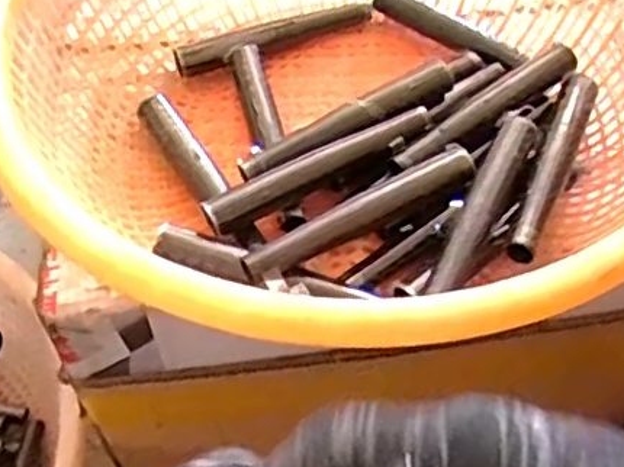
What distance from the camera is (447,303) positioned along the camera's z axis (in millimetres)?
344

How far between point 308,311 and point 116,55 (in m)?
0.28

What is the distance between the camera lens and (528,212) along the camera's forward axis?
0.45 meters

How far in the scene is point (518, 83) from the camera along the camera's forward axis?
50.8cm

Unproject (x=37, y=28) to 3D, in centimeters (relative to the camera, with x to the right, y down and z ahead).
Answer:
(-16.0, -11.9, 47.6)

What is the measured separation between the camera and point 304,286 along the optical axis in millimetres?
444

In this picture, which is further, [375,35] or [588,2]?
[375,35]

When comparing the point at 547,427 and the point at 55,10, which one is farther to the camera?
the point at 55,10

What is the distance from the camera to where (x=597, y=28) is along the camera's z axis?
53.9 centimetres

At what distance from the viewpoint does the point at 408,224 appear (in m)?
0.48

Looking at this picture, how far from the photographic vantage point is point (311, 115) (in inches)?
21.83

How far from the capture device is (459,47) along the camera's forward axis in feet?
1.89

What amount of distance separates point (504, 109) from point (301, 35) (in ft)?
0.58

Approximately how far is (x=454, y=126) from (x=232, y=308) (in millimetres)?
214

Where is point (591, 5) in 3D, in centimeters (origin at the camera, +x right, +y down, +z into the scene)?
(18.7, -15.3, 54.1)

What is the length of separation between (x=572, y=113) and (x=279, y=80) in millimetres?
200

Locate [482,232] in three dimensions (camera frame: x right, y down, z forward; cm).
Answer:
(9.3, -0.1, 44.9)

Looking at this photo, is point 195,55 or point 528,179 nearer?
point 528,179

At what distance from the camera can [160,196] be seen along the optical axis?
0.53 metres

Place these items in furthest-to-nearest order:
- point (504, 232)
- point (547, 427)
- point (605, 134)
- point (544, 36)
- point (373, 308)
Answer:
point (544, 36) > point (605, 134) > point (504, 232) > point (373, 308) > point (547, 427)

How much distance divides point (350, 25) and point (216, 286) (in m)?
0.33

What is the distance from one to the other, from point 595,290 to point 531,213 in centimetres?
11.8

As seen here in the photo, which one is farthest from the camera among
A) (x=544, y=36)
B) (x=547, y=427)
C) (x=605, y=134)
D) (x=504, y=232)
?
(x=544, y=36)
